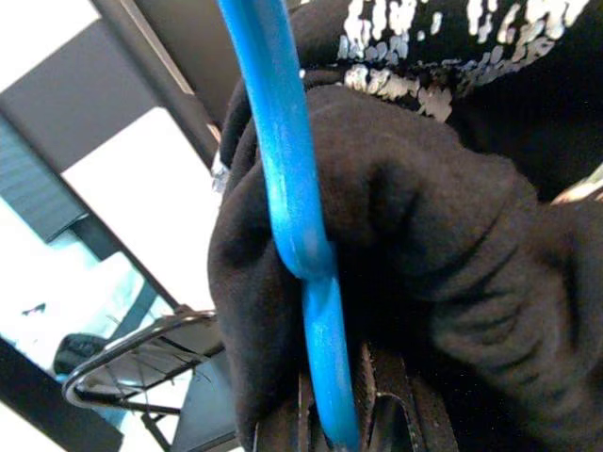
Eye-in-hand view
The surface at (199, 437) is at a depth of 85 centimeters.
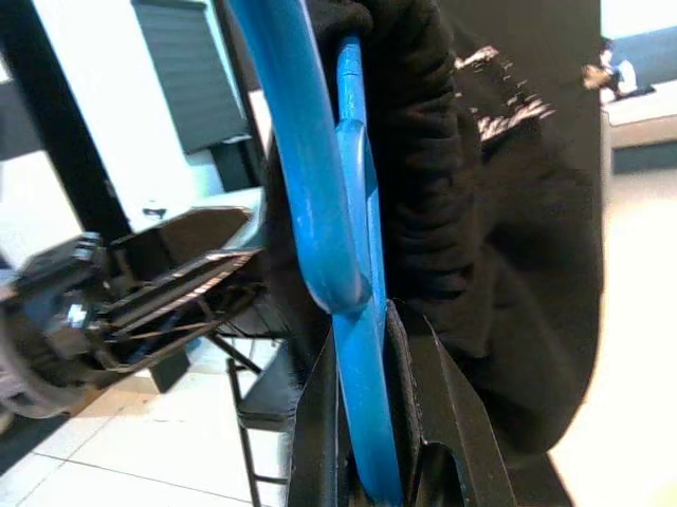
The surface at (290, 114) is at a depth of 6 centimeters.
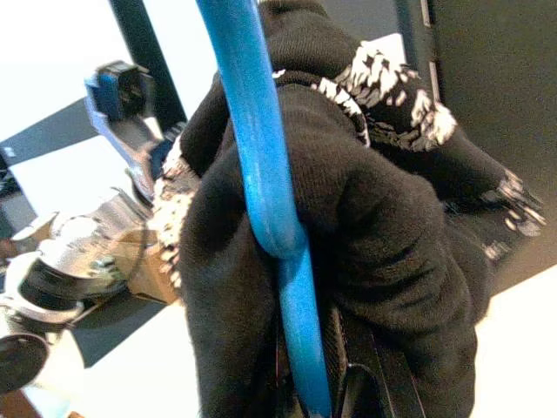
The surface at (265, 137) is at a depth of 6 centimeters.
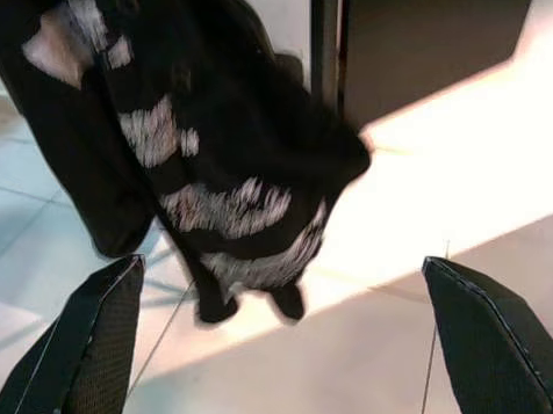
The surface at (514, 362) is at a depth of 8 centimeters.
